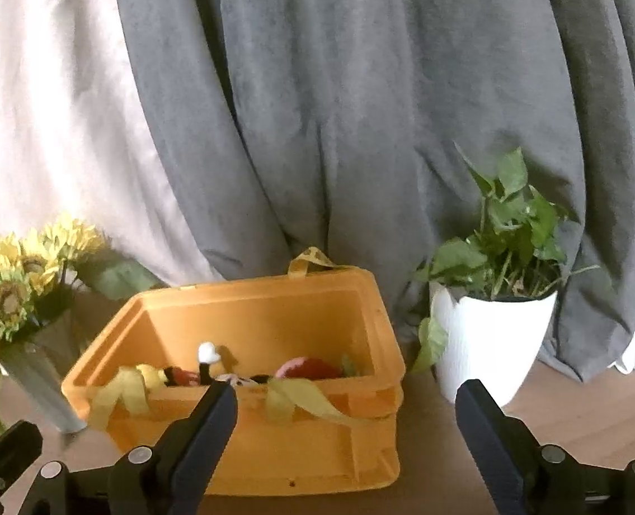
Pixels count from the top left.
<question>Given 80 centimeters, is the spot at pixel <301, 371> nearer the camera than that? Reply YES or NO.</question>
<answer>YES</answer>
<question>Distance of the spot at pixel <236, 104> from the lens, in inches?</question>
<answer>14 inches</answer>
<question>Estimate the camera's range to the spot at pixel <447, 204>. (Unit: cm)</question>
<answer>44 centimeters</answer>
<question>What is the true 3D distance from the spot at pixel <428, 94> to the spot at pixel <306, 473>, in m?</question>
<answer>0.44 meters</answer>
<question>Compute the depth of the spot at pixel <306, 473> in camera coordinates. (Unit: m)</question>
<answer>0.26 meters</answer>
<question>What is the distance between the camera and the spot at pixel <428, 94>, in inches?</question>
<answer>15 inches</answer>
